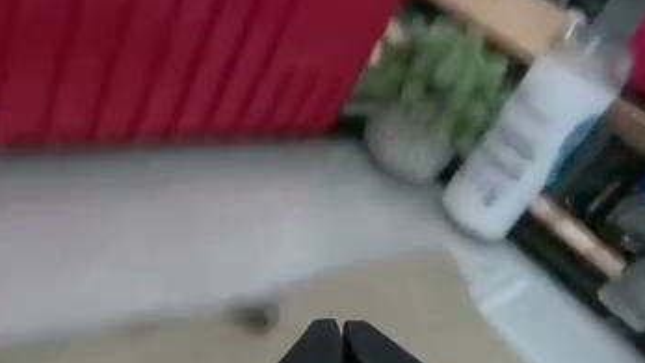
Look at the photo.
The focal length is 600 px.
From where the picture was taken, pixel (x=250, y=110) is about 48 centimetres away.
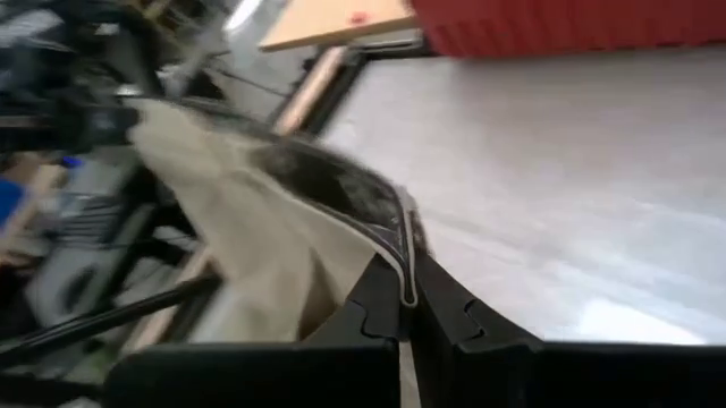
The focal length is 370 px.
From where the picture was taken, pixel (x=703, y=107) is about 31 centimetres away.
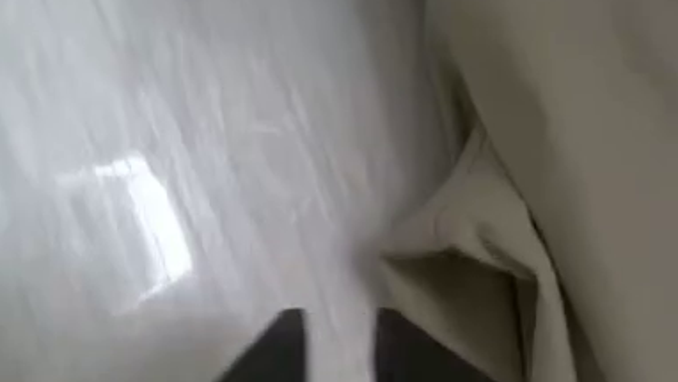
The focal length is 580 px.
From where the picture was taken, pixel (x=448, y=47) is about 18 centimetres away.
